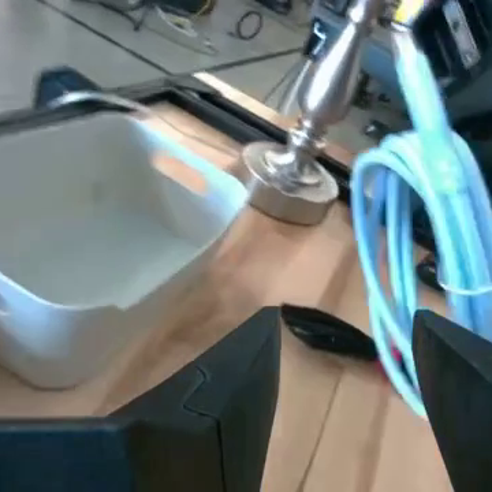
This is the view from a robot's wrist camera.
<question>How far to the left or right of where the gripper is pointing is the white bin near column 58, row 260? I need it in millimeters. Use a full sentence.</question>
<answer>Seen from the wrist camera, the white bin near column 58, row 260 is offset from the fingertips by 197 mm left.</answer>
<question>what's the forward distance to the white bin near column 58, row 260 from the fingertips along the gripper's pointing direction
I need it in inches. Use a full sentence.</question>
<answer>The forward offset of the white bin near column 58, row 260 from the gripper's fingertips along the gripper's pointing direction is 8.2 in.</answer>
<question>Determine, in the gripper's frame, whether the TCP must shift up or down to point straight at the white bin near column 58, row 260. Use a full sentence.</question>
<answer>In the gripper frame, the vertical direction toward the white bin near column 58, row 260 is down.</answer>
